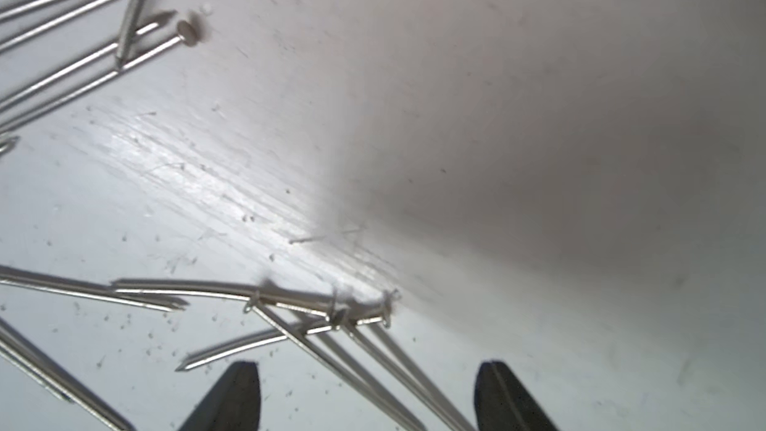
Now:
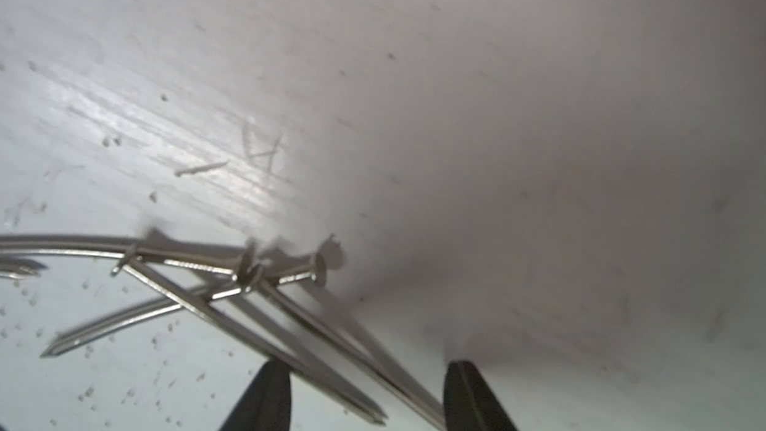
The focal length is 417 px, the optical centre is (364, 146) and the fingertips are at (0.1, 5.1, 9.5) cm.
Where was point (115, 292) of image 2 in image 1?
[234, 324]
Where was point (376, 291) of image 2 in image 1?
[426, 334]
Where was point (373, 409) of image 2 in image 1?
[419, 427]
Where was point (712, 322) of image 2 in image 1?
[682, 366]
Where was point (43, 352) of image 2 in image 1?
[176, 367]
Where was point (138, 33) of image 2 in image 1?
[276, 150]
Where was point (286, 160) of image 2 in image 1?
[367, 237]
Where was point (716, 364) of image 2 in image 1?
[689, 405]
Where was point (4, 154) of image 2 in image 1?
[173, 223]
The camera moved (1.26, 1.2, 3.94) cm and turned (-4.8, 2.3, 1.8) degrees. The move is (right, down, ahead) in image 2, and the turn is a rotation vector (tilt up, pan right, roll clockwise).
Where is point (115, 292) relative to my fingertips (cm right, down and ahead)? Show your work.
Match in image 1: (234, 324)
Lens distortion: small
Without the rotation = (234, 324) rotated by (4.8, -2.3, -1.8) degrees = (225, 290)
Disparity in x = 225 - 115 = 110 px
Pixels from centre = 225 - 364 = -139 px
Depth = (focal length * move right - pixels from centre * move ahead) / disparity = (417 * 1.26 - (-139) * 3.94) / 110 = (525.42 - (-547.66)) / 110 = 1073.08 / 110 = 9.8 cm
Right of the camera ≈ -5.9 cm
Down from the camera ≈ 3.2 cm
Offset = (right, down, depth) - fingertips = (-5.9, 3.2, 9.8) - (0.1, 5.1, 9.5) = (-6.0, -1.9, 0.3) cm
Is that point where the fingertips would close? no
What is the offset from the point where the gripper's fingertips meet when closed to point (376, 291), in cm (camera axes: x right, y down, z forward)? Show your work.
Match in image 1: (426, 334)
Lens distortion: small
Without the rotation = (426, 334) rotated by (4.8, -2.3, -1.8) degrees = (412, 291)
Disparity in x = 412 - 376 = 36 px
Pixels from centre = 412 - 364 = 48 px
Depth = (focal length * move right - pixels from centre * move ahead) / disparity = (417 * 1.26 - 48 * 3.94) / 36 = (525.42 - 189.12) / 36 = 336.3 / 36 = 9.3 cm
Right of the camera ≈ 0.3 cm
Down from the camera ≈ 3.0 cm
Offset = (right, down, depth) - fingertips = (0.3, 3.0, 9.3) - (0.1, 5.1, 9.5) = (0.2, -2.1, -0.2) cm
Is that point where the fingertips would close? no
